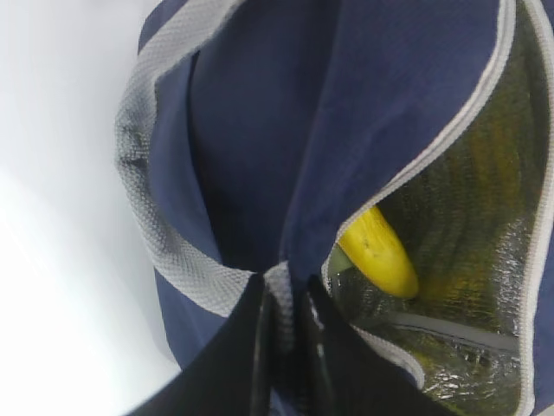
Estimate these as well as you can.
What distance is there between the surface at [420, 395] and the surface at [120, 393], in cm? Around 25.2 cm.
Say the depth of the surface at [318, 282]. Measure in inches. Around 4.3 in.
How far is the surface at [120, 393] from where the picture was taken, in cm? Around 26.7 cm.
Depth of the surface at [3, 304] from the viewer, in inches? Around 9.5 in.
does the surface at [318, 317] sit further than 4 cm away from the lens Yes.
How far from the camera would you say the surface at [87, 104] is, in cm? Around 27.2 cm.
